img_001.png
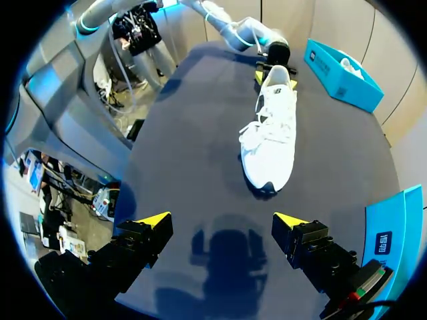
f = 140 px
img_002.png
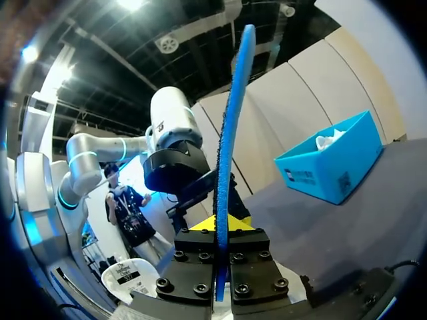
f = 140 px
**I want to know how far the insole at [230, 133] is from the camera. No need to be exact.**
7 cm

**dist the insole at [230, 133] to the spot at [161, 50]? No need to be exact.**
458 cm

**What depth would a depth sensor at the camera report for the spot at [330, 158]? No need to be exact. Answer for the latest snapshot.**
24 cm

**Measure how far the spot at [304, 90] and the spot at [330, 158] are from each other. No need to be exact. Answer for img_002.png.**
182 cm

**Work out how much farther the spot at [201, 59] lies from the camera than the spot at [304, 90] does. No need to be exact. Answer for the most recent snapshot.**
214 cm

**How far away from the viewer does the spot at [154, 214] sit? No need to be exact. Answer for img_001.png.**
26 cm

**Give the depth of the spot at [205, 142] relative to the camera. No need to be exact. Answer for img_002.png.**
172 cm

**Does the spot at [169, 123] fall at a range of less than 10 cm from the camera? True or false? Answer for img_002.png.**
false

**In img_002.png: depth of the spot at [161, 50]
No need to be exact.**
276 cm

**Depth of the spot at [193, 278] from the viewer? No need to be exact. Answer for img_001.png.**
20 cm

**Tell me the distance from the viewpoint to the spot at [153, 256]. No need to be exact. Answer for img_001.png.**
7 cm

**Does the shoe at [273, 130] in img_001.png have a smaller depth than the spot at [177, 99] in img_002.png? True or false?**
true

